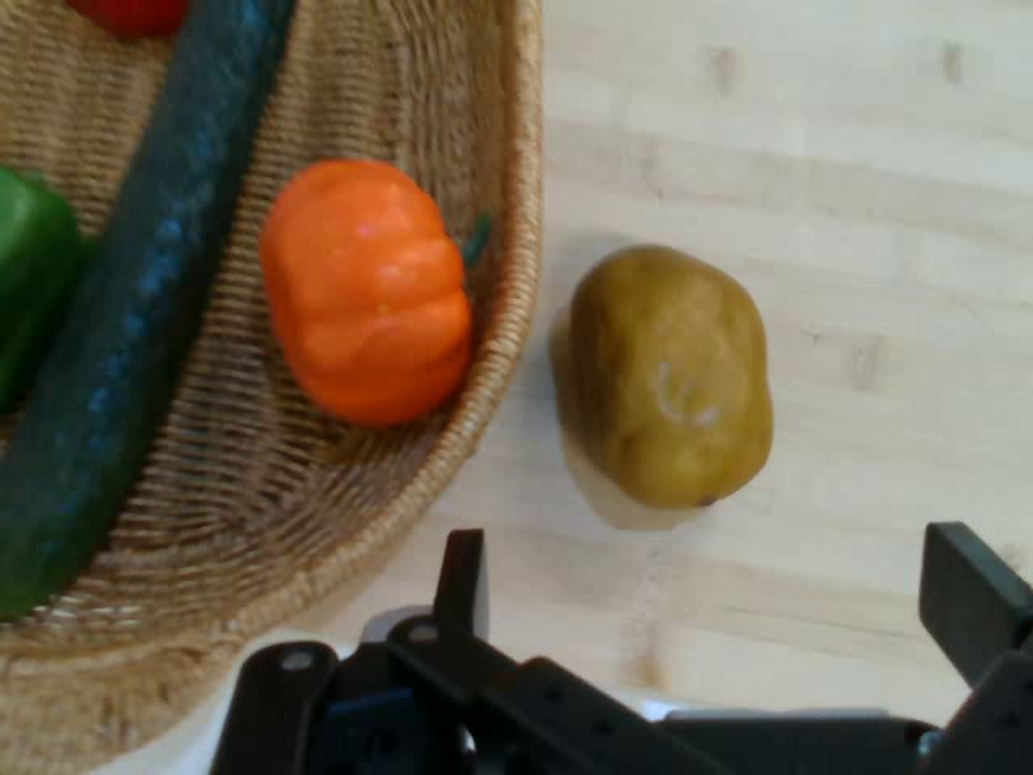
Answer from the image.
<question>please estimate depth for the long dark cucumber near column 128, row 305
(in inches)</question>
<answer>12.0 in</answer>
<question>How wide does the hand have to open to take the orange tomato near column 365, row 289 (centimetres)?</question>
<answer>6.1 cm</answer>
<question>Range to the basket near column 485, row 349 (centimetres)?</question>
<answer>28.3 cm</answer>
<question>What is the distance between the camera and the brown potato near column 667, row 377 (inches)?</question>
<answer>12.1 in</answer>
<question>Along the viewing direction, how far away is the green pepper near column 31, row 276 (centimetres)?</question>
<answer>30.1 cm</answer>
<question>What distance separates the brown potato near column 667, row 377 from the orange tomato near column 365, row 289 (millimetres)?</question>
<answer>98 mm</answer>
